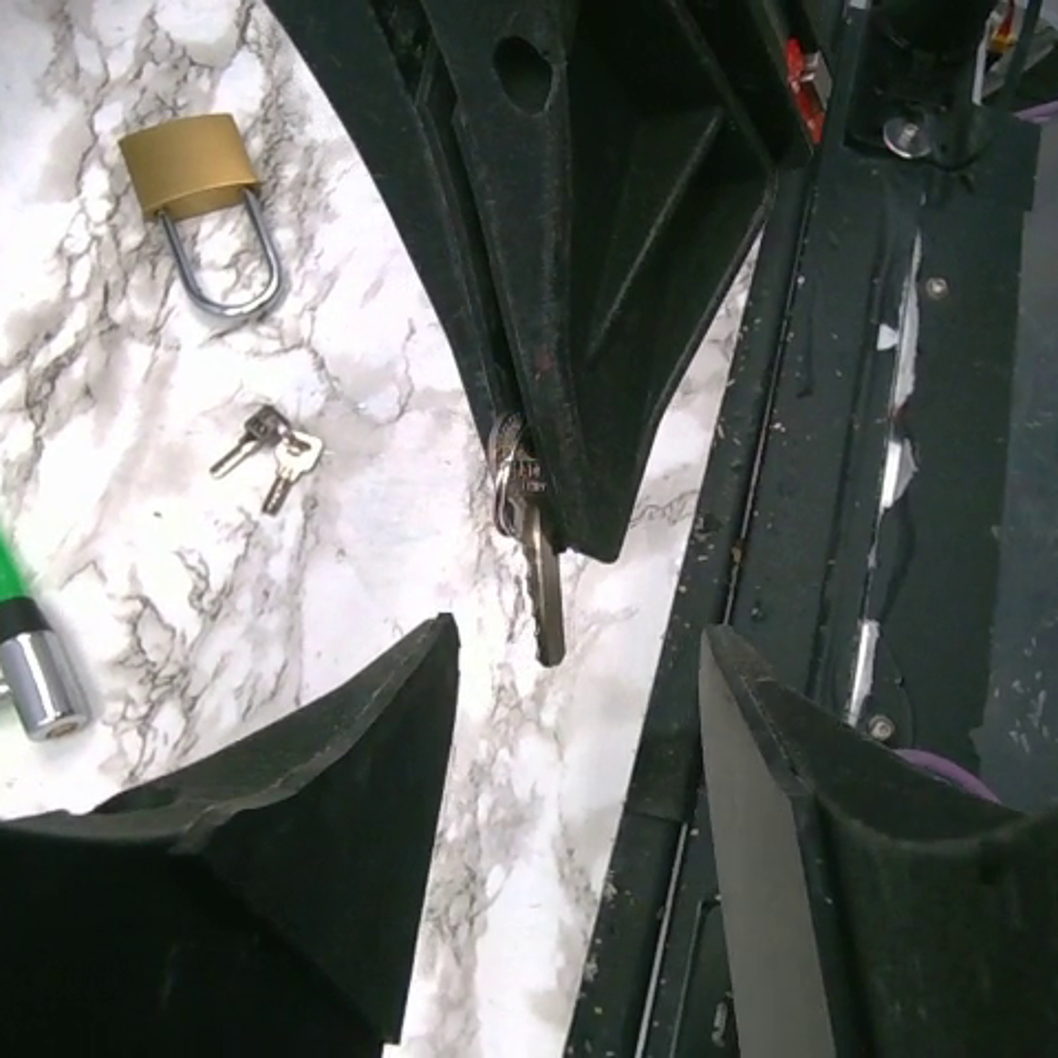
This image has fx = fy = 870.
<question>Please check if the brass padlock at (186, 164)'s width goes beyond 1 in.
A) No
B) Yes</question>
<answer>B)</answer>
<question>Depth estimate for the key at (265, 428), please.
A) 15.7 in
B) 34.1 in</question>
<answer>A)</answer>
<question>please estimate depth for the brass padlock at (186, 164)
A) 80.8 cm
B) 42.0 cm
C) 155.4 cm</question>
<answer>B)</answer>
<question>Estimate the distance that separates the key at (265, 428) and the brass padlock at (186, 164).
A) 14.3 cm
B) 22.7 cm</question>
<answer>A)</answer>
